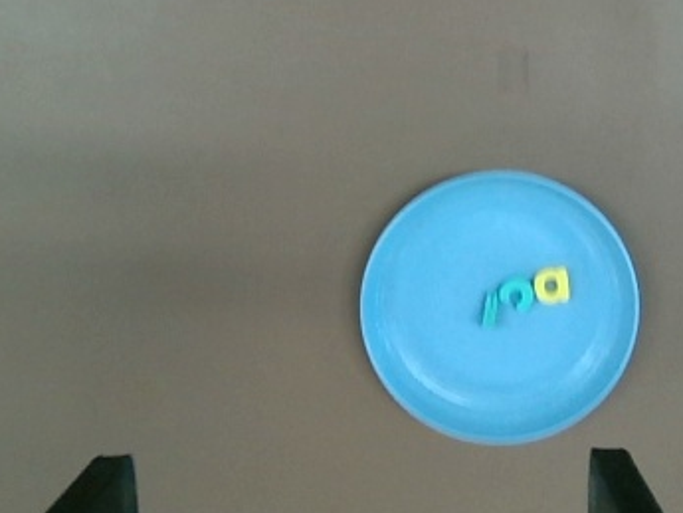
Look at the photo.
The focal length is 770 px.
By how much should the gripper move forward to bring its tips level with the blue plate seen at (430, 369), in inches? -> Something like 15.6 in.
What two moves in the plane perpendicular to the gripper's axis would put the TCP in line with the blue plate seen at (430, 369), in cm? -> Shift 2.0 cm right and 11.3 cm down.
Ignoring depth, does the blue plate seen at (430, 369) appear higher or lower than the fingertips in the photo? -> The blue plate seen at (430, 369) is higher in the photo.
